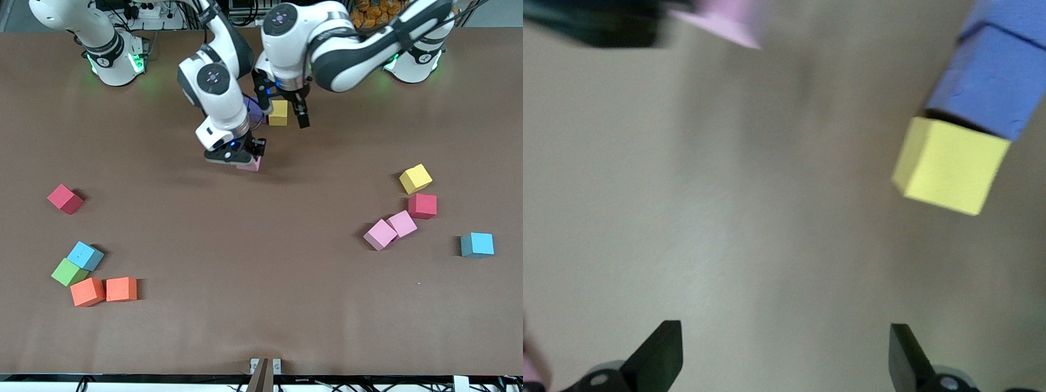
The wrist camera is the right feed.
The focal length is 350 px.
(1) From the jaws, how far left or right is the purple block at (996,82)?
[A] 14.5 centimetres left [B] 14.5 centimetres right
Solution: B
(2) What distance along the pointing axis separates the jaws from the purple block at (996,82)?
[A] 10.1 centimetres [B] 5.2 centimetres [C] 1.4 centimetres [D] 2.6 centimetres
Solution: A
